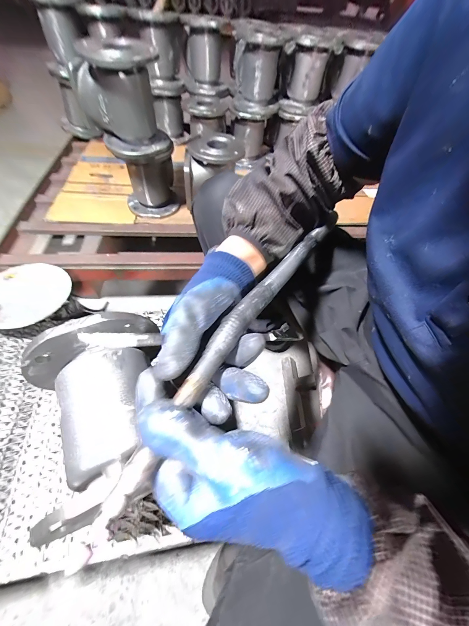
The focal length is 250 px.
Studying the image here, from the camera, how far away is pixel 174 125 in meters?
1.17

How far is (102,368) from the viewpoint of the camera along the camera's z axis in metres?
0.30

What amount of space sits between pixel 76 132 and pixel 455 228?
1533 millimetres

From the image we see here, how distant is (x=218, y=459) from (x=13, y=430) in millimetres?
449

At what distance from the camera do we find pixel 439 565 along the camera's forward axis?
0.470 feet

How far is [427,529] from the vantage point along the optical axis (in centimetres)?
15.7

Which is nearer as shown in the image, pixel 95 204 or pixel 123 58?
pixel 123 58

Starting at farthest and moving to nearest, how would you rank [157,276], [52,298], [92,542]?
[157,276]
[52,298]
[92,542]

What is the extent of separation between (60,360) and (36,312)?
224mm

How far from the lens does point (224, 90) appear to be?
1.03 metres

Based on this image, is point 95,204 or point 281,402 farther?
point 95,204

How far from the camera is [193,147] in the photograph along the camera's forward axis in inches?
29.19

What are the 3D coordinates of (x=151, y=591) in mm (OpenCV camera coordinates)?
(-149, 498, 445)

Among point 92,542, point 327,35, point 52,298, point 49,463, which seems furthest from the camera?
point 327,35

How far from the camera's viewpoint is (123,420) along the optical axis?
272 millimetres

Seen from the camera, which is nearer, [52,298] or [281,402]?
[52,298]

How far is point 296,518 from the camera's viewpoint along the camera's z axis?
13.8cm

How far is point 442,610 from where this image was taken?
13.2cm

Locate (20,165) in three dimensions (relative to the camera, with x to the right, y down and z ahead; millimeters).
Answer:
(-946, -651, 1096)

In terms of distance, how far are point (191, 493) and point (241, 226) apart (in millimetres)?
254

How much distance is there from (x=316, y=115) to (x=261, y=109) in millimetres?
873

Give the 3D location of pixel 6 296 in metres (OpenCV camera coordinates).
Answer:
(-0.449, -0.033, 0.490)

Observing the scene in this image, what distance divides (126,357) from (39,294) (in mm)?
335
